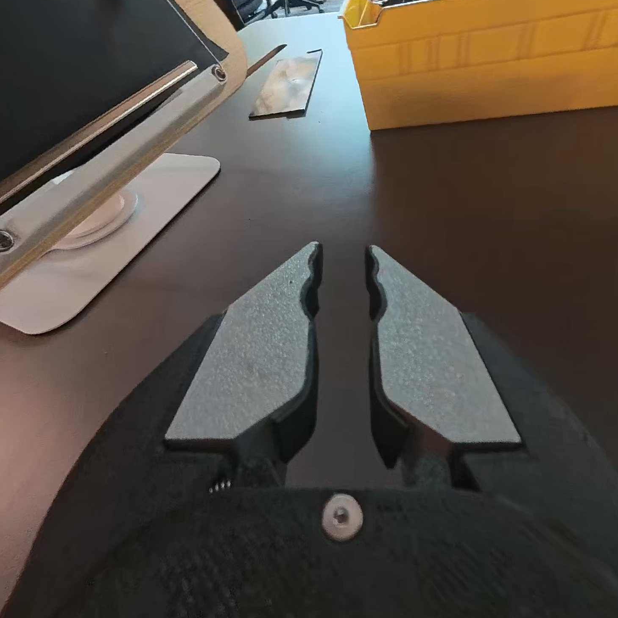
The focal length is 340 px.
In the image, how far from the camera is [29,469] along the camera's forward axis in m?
0.216

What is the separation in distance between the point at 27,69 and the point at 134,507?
0.263m

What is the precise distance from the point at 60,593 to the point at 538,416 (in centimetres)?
8.1

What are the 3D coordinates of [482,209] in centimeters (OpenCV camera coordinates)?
(12.8, -7.5, 23.2)

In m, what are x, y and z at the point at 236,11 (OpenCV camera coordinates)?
(-0.466, -1.946, 2.106)

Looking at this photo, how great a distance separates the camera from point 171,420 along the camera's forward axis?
2.89 inches

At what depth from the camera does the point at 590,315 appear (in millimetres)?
170

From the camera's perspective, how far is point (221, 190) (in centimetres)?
33.3

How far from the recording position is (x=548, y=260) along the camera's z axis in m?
0.195

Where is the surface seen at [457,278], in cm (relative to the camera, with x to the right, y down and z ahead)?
(9.5, -2.1, 20.6)

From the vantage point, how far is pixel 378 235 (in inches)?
9.68

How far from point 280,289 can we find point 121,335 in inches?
7.64

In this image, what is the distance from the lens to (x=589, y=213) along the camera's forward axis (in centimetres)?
20.4

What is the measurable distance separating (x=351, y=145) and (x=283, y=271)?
0.265 metres

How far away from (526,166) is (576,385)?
18.0cm

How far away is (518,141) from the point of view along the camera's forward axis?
0.863 ft

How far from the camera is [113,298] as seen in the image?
282 millimetres

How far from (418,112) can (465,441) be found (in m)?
0.326
